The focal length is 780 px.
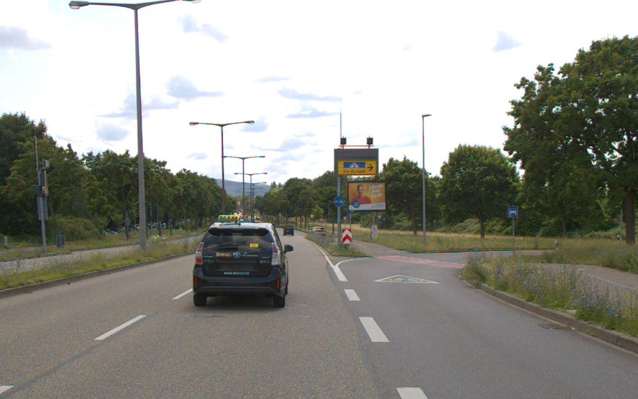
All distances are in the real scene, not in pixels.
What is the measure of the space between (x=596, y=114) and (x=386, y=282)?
97.2 ft

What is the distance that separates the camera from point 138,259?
2850cm

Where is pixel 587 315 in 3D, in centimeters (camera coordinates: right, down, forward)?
(432, 178, 1261)

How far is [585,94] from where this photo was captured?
1721 inches

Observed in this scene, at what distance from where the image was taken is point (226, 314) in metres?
13.1

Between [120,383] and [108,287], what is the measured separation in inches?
442

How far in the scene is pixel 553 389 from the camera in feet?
24.0

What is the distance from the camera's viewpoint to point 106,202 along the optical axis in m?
77.0

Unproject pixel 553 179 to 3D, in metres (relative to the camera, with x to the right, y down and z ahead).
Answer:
(15.92, -1.31, 53.38)

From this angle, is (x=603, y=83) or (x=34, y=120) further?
(x=34, y=120)

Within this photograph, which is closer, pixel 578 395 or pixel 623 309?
pixel 578 395

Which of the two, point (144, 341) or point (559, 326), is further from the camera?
point (559, 326)

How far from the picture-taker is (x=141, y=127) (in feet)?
108

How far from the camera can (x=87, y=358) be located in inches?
332

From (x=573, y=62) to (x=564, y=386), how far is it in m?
41.7

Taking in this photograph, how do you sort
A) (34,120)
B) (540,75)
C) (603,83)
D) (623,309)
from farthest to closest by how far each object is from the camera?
(34,120) → (540,75) → (603,83) → (623,309)

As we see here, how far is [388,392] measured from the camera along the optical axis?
715 centimetres

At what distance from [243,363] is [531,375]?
9.99 ft

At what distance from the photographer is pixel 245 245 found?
1378 centimetres

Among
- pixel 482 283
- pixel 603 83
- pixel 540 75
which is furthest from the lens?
pixel 540 75

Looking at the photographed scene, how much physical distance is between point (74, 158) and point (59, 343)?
5696cm

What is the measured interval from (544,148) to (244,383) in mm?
39954

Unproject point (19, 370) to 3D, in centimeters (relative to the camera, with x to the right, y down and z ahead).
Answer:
(-306, 166, 780)
